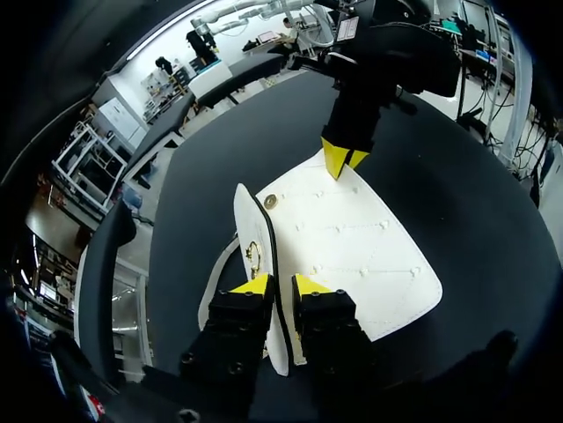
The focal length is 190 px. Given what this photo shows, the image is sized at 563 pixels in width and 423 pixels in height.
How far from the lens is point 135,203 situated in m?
2.491

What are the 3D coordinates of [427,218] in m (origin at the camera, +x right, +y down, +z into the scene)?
(0.173, 0.011, 0.170)

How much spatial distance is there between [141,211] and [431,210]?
3.415m

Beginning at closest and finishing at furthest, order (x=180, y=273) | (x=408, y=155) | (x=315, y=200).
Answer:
1. (x=315, y=200)
2. (x=408, y=155)
3. (x=180, y=273)

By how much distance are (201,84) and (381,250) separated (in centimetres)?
155.0

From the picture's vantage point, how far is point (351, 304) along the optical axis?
74mm

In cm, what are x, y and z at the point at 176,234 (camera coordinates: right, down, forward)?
(-21.5, 5.2, 33.8)

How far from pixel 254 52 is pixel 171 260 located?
510.3cm

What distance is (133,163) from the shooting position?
3.584 feet

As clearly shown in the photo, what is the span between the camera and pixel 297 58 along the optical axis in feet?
0.344

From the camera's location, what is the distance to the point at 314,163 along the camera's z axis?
20.5cm

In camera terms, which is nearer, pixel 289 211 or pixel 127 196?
pixel 289 211

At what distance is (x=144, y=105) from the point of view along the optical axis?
353.7cm

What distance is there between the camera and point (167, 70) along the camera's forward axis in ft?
9.902

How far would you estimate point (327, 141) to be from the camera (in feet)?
0.546

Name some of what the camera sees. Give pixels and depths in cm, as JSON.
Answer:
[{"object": "small gold snap", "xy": [271, 202], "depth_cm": 21.5}]

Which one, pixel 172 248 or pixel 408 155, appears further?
pixel 172 248

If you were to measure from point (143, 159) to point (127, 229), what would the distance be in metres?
0.625
